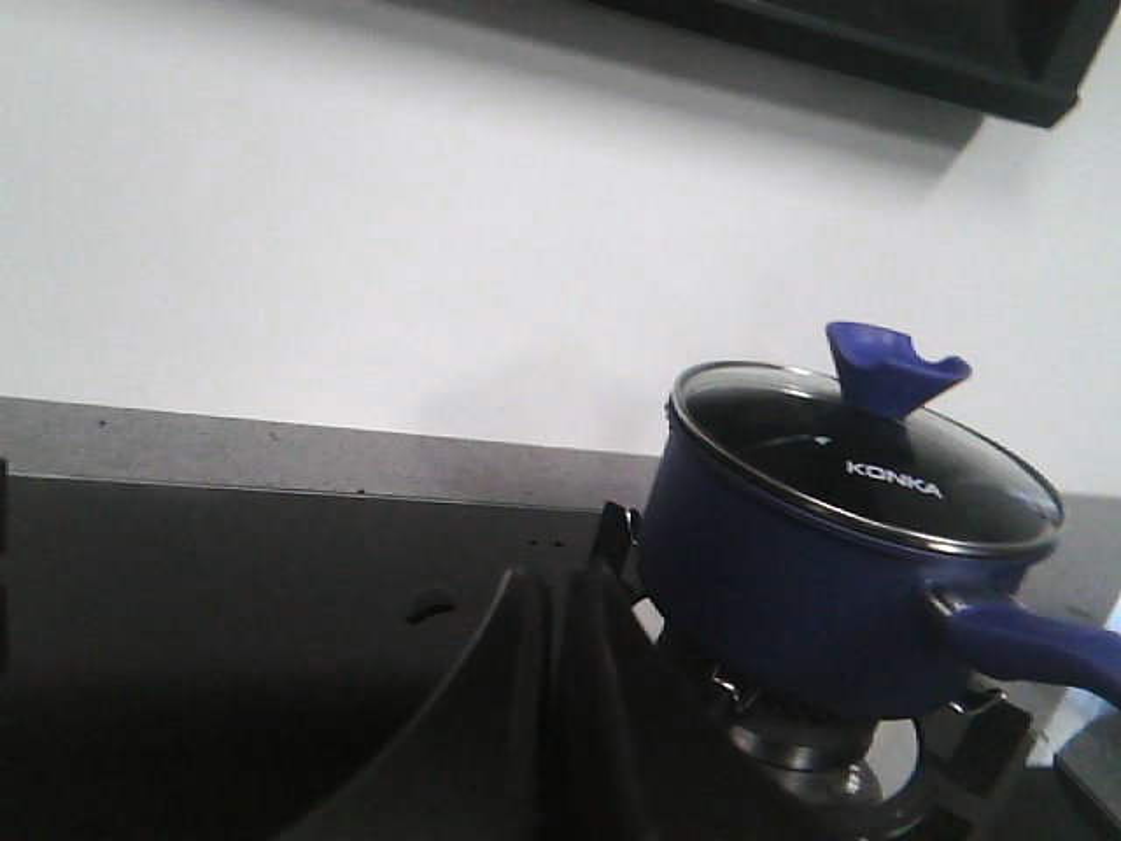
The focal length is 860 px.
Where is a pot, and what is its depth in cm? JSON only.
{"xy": [843, 542], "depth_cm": 30.6}
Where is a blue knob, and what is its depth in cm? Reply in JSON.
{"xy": [888, 381], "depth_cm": 34.3}
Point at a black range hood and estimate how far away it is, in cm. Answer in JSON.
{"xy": [1013, 60], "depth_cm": 54.7}
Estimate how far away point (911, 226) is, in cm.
64.0
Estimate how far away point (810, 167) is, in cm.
60.1
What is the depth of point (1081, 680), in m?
0.251
